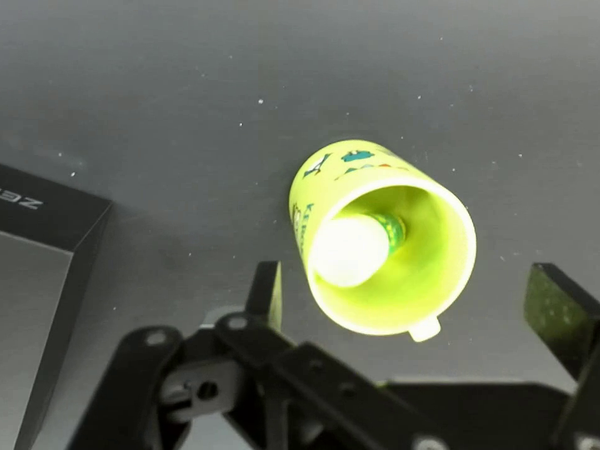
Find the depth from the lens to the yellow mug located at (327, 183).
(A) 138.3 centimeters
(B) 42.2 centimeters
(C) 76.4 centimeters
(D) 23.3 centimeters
D
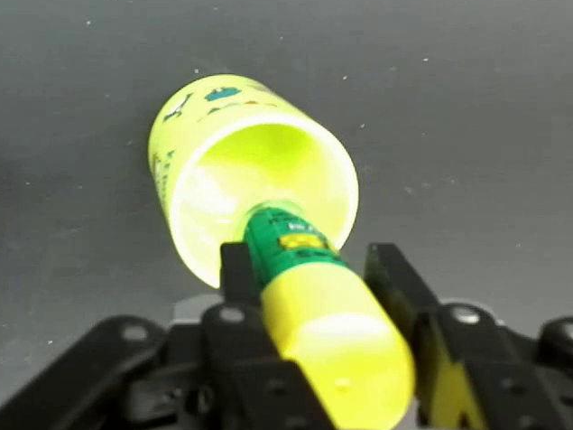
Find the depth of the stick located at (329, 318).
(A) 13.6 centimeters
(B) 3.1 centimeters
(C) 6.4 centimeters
A
